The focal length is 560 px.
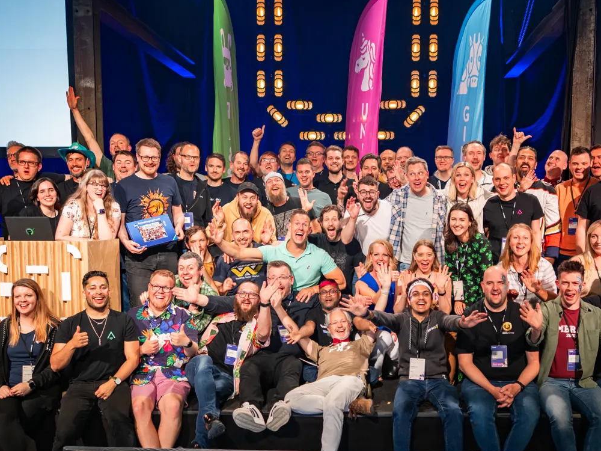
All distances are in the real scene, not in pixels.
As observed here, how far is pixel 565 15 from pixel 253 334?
4983mm

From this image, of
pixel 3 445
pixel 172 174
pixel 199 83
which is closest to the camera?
pixel 3 445

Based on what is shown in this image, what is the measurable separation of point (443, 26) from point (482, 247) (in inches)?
231

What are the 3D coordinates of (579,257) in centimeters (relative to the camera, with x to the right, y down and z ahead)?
(209, 24, 406)

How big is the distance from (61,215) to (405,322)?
2.52 metres

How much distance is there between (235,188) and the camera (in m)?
4.88

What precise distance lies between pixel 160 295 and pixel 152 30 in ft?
17.3

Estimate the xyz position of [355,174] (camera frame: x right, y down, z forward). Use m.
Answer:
(0.57, -0.53, 5.63)

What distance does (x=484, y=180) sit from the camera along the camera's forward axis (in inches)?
187

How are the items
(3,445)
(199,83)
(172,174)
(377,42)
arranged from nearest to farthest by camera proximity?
(3,445)
(172,174)
(377,42)
(199,83)

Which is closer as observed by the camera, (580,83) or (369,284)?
(369,284)

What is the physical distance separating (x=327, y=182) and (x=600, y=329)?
2824 millimetres

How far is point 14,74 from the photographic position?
545 cm

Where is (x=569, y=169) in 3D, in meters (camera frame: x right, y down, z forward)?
(2.32, -0.48, 4.64)

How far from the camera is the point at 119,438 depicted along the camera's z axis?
355 cm

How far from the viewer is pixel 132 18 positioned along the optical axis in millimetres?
7477

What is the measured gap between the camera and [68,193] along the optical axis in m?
4.54

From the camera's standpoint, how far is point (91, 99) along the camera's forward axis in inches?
211

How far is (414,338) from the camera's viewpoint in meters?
3.71

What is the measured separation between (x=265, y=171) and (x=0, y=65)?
268 centimetres

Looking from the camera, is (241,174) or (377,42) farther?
(377,42)

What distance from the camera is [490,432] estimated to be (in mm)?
3331
